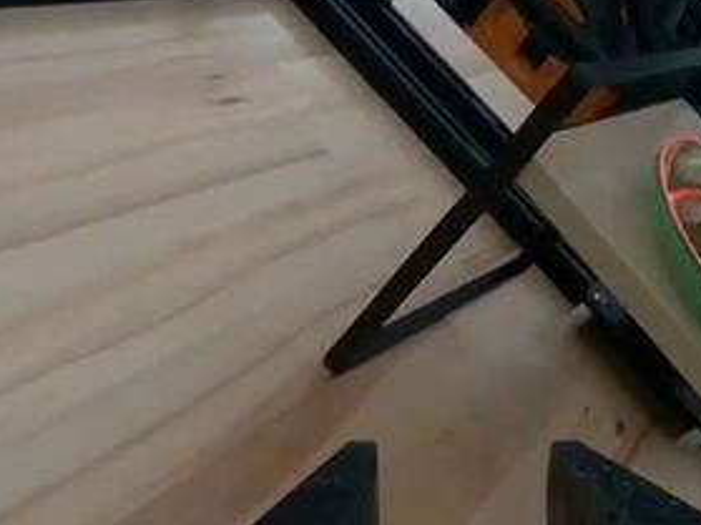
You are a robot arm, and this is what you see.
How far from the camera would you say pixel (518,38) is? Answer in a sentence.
The distance between the lens and pixel (518,38) is 231.6cm.
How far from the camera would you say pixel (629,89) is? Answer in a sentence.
The distance between the lens and pixel (629,89) is 33.5cm.
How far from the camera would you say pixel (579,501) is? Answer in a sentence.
The distance between the lens and pixel (579,501) is 8.7cm.
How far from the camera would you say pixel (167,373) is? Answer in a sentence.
The distance between the lens and pixel (167,373) is 33.9cm.
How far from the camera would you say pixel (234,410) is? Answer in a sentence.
The distance between the lens and pixel (234,410) is 34.4cm.
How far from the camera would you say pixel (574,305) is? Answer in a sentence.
The distance between the lens and pixel (574,305) is 54.3cm.
